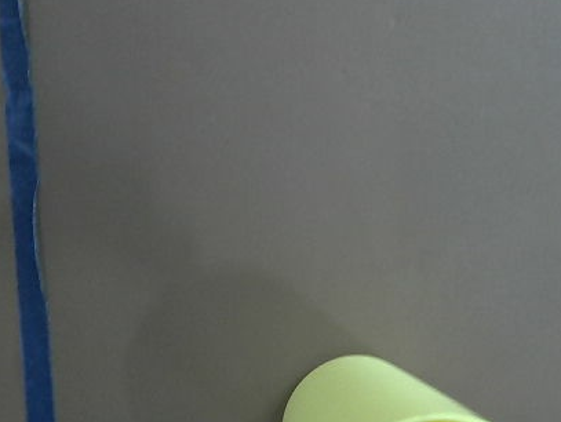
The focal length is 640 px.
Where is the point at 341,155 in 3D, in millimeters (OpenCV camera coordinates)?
(24, -22, 250)

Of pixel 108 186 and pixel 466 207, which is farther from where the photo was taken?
pixel 466 207

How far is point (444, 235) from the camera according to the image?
26.1 centimetres

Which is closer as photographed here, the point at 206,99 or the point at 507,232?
the point at 206,99

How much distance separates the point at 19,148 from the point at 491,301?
194mm

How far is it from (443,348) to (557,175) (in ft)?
0.29

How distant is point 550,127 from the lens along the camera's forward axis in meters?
0.26

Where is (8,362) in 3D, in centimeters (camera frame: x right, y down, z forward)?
(-9.8, 5.5, 23.9)

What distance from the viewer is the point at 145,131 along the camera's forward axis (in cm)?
23.7

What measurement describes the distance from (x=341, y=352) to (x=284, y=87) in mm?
108

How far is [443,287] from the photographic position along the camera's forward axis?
264 mm

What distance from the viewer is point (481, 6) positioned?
253 mm

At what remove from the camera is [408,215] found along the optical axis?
25.8 cm

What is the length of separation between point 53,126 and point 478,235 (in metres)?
0.17

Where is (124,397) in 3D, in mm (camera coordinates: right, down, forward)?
(-58, 70, 247)

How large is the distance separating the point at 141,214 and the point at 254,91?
0.204 ft

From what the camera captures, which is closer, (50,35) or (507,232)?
(50,35)

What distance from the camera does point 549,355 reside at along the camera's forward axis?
0.28 meters

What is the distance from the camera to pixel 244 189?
245 millimetres

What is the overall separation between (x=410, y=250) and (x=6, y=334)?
0.16m

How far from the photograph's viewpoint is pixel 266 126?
24.4 centimetres
